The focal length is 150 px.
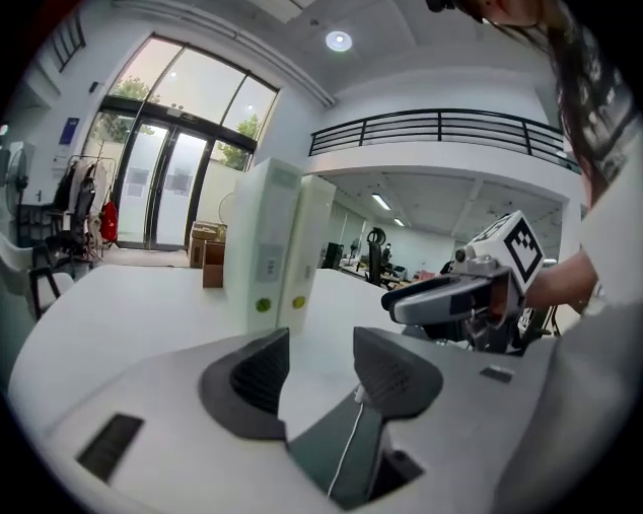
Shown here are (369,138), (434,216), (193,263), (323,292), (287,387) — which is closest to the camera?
(287,387)

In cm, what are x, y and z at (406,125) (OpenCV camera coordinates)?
(156.0, -242.4, 204.0)

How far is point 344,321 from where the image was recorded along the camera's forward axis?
40.3 cm

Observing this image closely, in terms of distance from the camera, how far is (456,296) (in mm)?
120

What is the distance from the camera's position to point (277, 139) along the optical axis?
2964 millimetres

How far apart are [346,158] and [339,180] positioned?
139.7 centimetres

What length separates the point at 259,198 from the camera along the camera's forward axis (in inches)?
7.97

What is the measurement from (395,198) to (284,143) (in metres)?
3.26

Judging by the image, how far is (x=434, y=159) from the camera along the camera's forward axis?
5.543 ft

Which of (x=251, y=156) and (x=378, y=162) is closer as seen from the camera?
(x=378, y=162)

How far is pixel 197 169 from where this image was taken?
221.6cm

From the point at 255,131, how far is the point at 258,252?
409.0 cm

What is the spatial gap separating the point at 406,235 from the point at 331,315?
7.35 meters

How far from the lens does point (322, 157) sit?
121.33 inches

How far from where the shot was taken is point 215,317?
0.923 feet

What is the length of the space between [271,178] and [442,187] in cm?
373.4

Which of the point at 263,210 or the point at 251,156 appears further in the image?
the point at 251,156

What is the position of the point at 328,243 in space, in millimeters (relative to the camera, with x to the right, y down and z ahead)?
(232, -466, 5327)

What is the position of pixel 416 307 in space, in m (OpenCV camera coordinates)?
(0.091, 0.049, 0.129)

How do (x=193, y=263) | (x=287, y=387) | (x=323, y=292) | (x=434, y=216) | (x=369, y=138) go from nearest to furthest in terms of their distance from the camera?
1. (x=287, y=387)
2. (x=323, y=292)
3. (x=193, y=263)
4. (x=369, y=138)
5. (x=434, y=216)

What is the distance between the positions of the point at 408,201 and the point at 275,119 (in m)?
4.15

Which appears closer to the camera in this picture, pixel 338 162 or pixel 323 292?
pixel 323 292

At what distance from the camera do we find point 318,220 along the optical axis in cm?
26.7
